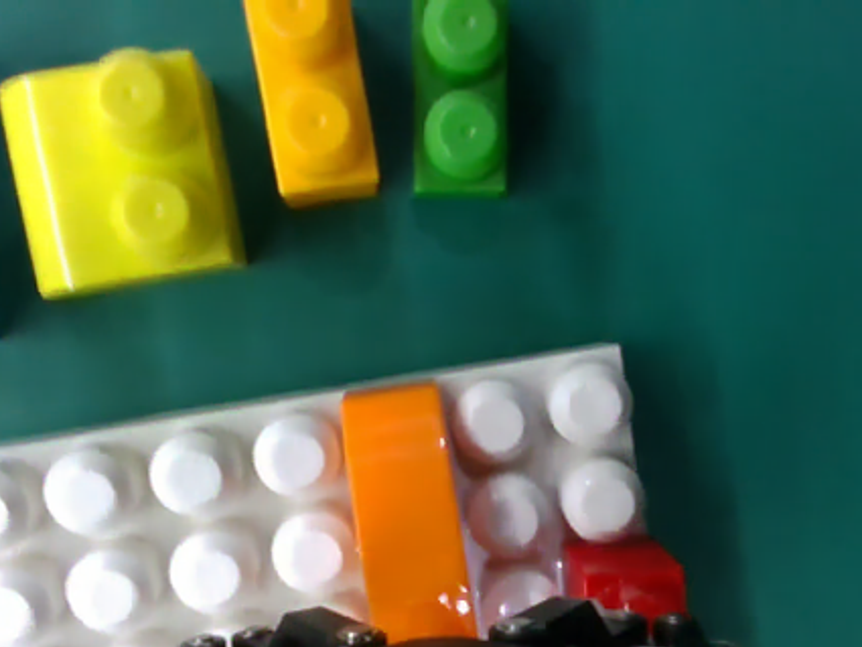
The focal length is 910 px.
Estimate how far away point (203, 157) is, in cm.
28.0
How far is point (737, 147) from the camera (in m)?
0.331
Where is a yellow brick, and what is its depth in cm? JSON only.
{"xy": [108, 120], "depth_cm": 25.7}
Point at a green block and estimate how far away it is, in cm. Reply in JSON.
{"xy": [477, 169], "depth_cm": 29.0}
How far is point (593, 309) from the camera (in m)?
0.332
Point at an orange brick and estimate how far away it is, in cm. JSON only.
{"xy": [392, 418], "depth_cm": 28.3}
